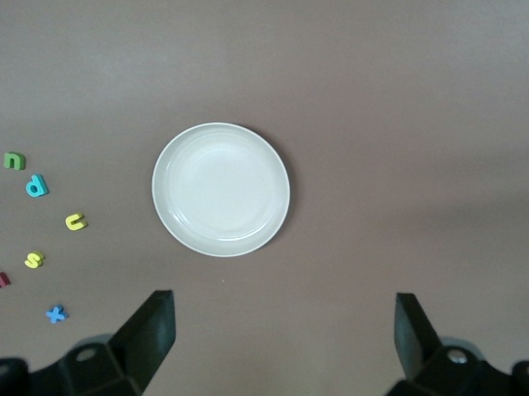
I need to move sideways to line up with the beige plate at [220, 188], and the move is 12 centimeters left.
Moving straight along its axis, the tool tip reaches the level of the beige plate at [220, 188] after 39 centimeters.
